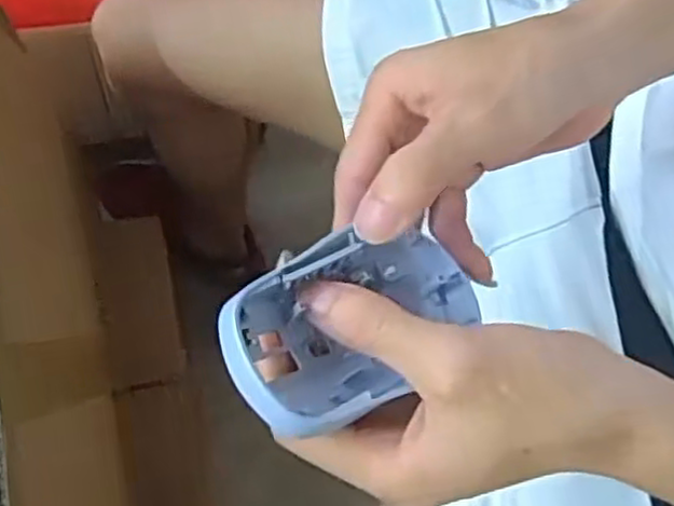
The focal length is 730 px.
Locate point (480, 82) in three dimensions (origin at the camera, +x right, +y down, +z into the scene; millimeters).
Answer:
(52, -63, 282)

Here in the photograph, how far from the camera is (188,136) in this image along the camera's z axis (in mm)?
668

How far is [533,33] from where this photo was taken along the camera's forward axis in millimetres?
291

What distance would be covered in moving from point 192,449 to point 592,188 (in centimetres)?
60.7

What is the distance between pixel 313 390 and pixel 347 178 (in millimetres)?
89

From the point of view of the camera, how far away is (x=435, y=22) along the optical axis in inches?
19.62

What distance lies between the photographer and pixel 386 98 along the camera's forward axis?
0.296m

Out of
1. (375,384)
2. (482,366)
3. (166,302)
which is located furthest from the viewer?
(166,302)

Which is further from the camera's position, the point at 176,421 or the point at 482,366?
the point at 176,421

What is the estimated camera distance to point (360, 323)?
0.863 ft

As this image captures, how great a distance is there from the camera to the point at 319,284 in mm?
282

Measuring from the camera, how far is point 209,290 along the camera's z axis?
2.960 feet

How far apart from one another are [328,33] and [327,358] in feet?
0.989

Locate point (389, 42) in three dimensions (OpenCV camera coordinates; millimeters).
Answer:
(35, -143, 505)

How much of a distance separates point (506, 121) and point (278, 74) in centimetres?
30.1

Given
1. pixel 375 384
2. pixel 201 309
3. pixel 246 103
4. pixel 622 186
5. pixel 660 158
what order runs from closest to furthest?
pixel 375 384
pixel 660 158
pixel 622 186
pixel 246 103
pixel 201 309

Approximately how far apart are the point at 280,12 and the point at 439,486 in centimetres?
39.2

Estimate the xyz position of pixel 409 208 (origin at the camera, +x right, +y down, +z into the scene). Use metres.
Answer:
(0.025, -0.016, 0.271)

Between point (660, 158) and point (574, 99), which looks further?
point (660, 158)

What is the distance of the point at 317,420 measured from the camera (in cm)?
24.9

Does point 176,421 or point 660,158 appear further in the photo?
point 176,421

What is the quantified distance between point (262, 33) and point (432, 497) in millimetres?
386

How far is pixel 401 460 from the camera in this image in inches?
10.13
